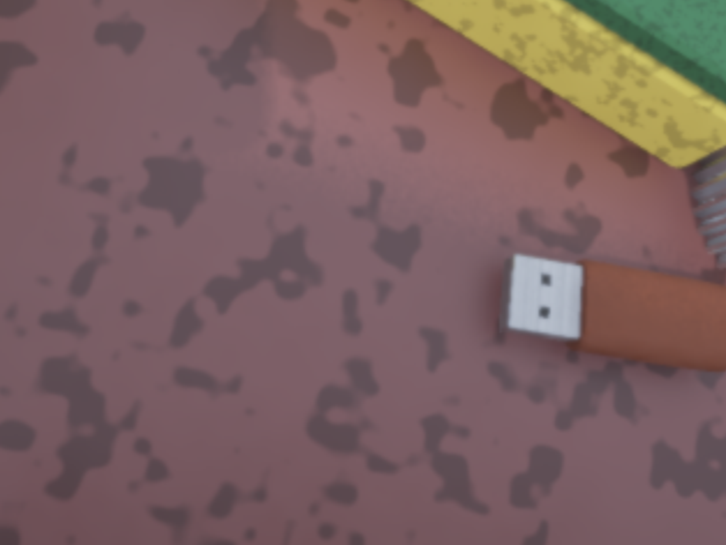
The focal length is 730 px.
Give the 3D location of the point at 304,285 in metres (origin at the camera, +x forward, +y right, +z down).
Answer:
(0.115, -0.009, 0.002)

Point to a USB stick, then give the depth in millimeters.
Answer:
(620, 312), 116 millimeters

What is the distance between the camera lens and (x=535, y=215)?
0.413 ft

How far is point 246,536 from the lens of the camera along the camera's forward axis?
10.6 centimetres

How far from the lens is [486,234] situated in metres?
0.123

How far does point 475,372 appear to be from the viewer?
0.388 feet

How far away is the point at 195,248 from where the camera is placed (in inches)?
4.43

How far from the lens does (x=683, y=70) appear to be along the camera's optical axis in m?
0.109

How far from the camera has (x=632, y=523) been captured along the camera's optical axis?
0.119 meters

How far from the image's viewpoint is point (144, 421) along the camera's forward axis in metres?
0.106

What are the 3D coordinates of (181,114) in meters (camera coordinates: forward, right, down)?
(0.116, -0.029, -0.025)
